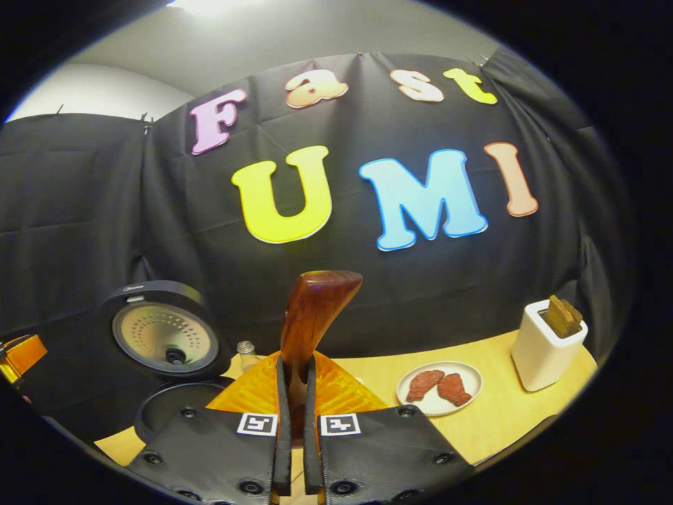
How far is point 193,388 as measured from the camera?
0.304 metres

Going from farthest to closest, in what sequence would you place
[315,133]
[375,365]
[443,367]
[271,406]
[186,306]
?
[315,133]
[375,365]
[443,367]
[186,306]
[271,406]

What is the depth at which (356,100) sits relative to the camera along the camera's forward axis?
0.675 meters

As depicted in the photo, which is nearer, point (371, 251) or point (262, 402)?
point (262, 402)

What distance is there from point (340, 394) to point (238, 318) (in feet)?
2.829

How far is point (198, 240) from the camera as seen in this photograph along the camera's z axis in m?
0.802

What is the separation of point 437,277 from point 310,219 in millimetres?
476

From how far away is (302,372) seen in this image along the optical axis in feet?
0.355

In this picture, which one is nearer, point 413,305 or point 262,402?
point 262,402

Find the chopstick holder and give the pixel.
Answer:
[547,346]

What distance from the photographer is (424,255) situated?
697 mm

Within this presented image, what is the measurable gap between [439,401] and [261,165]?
0.969m

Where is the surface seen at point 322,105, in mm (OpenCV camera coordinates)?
(-22, -648, 697)

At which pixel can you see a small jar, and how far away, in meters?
(247, 355), 0.531 meters

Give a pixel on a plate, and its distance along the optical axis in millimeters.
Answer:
(439, 388), 401 millimeters

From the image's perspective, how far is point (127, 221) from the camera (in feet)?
2.476

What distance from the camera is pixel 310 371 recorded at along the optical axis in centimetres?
10.4

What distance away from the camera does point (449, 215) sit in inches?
25.76

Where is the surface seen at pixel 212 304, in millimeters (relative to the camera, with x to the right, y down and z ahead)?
(-512, 249, 816)

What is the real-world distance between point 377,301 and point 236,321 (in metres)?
0.567
